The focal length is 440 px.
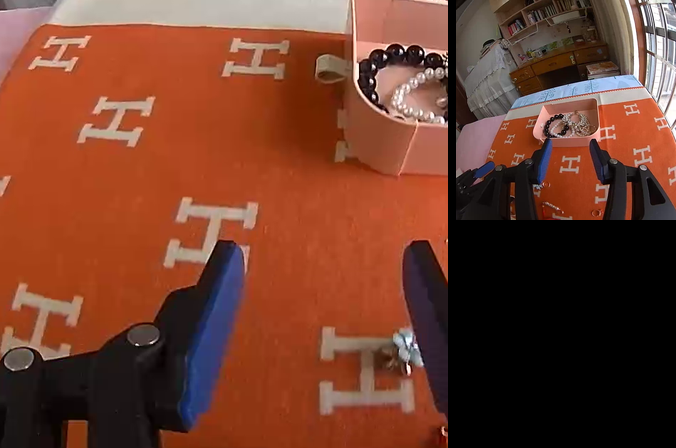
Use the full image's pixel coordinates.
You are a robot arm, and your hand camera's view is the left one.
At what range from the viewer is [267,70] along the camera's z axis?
12.10 inches

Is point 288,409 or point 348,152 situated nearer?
point 288,409

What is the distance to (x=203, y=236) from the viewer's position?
24.8 cm

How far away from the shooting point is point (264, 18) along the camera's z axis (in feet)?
1.109

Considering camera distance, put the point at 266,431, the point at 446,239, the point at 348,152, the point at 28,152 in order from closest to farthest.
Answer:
1. the point at 266,431
2. the point at 446,239
3. the point at 348,152
4. the point at 28,152

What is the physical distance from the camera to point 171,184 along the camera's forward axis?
0.267 meters

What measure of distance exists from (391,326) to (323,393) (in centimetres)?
5.0

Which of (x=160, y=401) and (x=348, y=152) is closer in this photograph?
(x=160, y=401)

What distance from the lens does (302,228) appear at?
244mm

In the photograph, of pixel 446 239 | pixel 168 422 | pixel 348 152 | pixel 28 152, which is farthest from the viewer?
pixel 28 152

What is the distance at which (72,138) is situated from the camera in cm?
29.3

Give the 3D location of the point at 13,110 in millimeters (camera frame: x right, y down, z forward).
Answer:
(-173, -80, 315)

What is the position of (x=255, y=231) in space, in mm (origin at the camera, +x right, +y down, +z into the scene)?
(17, 4, 246)

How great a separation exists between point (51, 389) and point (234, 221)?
0.584ft

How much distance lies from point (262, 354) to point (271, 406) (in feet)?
0.089

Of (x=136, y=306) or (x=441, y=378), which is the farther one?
(x=136, y=306)

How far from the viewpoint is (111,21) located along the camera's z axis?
1.170 feet

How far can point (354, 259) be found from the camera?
231 mm

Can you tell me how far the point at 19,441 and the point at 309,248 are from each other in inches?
7.66

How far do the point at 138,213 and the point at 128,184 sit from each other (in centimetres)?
2.2

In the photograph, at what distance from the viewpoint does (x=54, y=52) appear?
1.130 feet

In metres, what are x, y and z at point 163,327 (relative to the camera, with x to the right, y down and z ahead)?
(-0.013, 0.022, 0.092)

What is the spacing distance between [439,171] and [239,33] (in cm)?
19.5
